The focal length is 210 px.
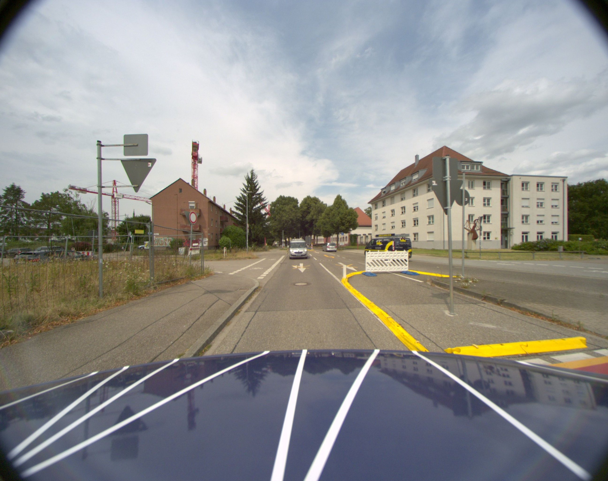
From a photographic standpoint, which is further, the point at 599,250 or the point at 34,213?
the point at 34,213

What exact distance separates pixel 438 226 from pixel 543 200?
63.4ft

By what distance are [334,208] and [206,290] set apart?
126ft

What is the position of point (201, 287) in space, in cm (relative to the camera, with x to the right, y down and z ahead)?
(-364, 157, 750)

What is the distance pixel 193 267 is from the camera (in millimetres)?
9474

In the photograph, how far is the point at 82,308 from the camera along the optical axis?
441 centimetres

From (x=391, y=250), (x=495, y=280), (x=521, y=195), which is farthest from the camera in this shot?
(x=521, y=195)

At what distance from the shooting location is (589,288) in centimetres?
725

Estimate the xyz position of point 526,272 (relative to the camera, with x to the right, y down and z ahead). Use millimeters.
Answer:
(11683, 1563, 11292)

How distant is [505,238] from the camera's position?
35286mm

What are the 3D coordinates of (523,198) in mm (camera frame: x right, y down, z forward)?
(35793, -7246, 34959)

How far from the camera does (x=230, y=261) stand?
20.5 metres

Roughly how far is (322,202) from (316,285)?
66122mm

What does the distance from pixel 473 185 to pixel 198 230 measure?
46.1 metres

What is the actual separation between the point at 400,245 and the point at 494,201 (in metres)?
29.8

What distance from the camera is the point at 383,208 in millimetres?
50153

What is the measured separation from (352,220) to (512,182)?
85.4 ft

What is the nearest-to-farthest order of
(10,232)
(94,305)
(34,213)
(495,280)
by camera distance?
(94,305), (495,280), (34,213), (10,232)

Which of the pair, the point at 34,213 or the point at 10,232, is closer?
the point at 34,213

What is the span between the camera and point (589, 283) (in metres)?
8.25

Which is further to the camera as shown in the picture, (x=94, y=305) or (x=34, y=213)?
(x=34, y=213)

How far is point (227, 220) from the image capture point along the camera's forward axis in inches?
1963

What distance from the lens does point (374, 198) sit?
54635 millimetres
